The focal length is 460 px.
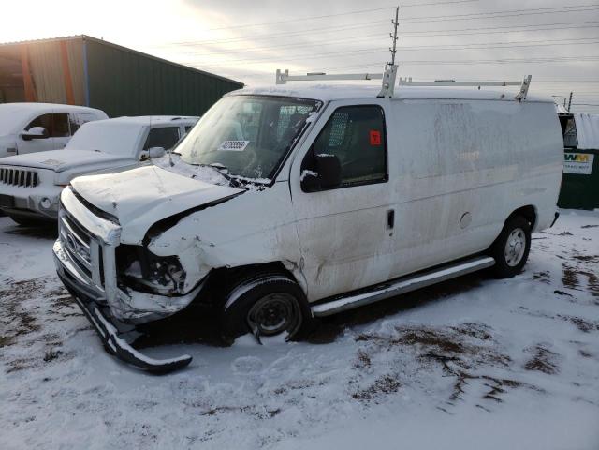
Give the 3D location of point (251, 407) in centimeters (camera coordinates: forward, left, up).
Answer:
(290, 30, -114)

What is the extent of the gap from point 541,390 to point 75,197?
151 inches

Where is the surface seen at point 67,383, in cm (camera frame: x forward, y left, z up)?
(307, 154, -105)

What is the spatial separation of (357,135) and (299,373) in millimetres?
1961

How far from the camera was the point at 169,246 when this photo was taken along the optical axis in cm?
297

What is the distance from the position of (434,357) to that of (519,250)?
276cm

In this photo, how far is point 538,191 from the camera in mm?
5605

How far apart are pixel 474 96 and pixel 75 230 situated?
4.05m

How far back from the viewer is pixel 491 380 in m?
3.35

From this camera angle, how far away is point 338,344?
12.4ft

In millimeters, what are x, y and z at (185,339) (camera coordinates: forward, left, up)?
(3734, 919, -926)

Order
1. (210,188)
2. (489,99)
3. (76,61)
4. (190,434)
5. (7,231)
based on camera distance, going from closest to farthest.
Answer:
(190,434) < (210,188) < (489,99) < (7,231) < (76,61)

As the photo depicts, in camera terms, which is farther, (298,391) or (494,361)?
(494,361)

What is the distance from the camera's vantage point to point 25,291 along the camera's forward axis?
4.68 meters

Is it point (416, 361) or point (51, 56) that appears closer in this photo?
point (416, 361)

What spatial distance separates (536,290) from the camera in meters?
5.27

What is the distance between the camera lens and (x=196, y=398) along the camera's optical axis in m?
2.96

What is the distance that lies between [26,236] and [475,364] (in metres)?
6.19

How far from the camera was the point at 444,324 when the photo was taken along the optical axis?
14.1ft

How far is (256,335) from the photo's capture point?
11.6 ft

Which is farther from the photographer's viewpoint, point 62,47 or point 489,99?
point 62,47

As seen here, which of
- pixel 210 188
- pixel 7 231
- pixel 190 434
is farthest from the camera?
pixel 7 231

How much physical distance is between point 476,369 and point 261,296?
1.72 meters
